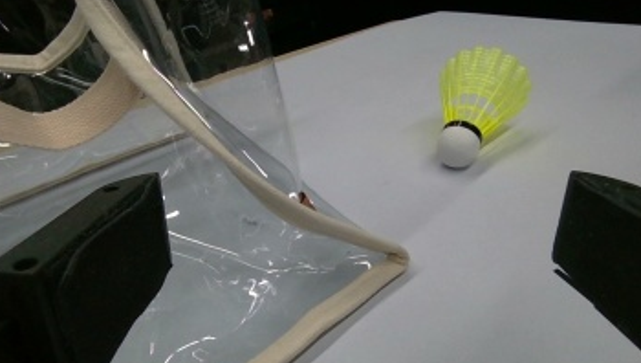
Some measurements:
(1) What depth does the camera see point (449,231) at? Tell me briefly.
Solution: Its depth is about 20 centimetres.
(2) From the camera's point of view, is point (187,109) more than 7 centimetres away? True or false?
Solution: True
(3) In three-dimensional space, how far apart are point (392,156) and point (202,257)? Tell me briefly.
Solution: They're about 14 centimetres apart.
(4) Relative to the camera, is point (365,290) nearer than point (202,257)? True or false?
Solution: True
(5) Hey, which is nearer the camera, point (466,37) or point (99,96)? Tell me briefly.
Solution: It looks like point (99,96) is nearer.
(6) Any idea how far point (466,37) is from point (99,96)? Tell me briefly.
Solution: Looks like 48 centimetres.
